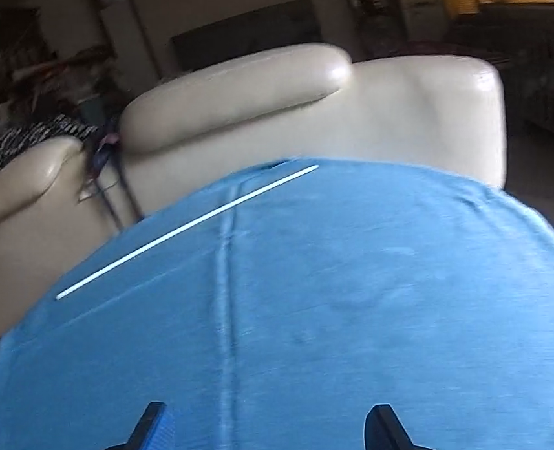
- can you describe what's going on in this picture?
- a thin white stick is lying on a surface covered with blue cloth, with two dark gripper tips showing at the bottom edge. behind it is cream padded seating that looks like leather. the rest of the room is dim and cluttered.
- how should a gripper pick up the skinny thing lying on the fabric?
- gently, near its middle, across its width
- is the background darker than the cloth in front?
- yes, the room in the back is much darker.
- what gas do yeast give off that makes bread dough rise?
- carbon dioxide
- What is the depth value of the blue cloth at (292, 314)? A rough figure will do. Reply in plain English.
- The blue cloth at (292, 314) has a depth from the camera of 449mm.
